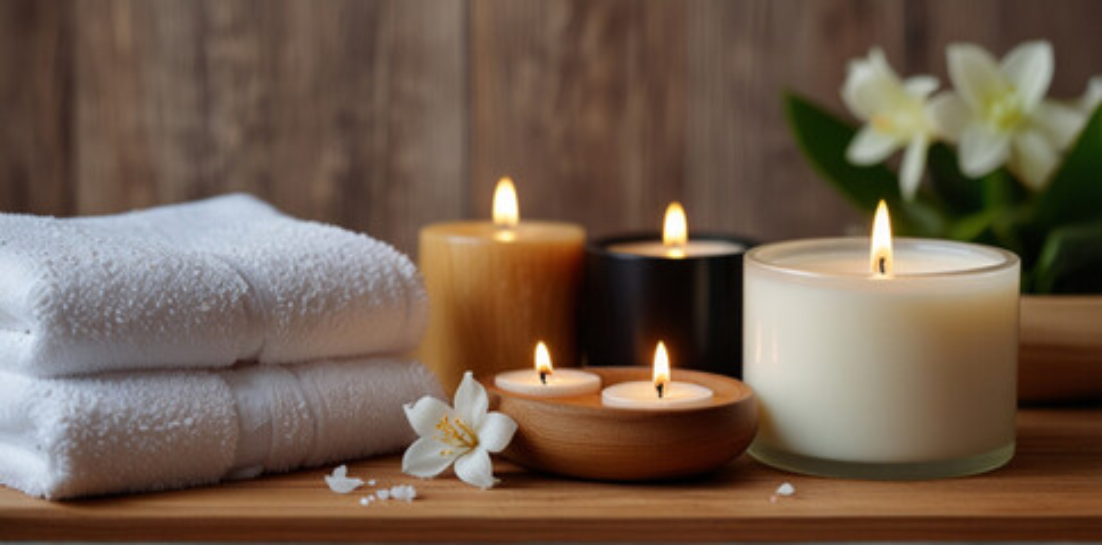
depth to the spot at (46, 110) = 1193 millimeters
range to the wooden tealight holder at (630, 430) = 748 millimeters
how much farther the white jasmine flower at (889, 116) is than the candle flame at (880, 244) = 231 millimeters
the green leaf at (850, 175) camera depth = 1043 millimeters
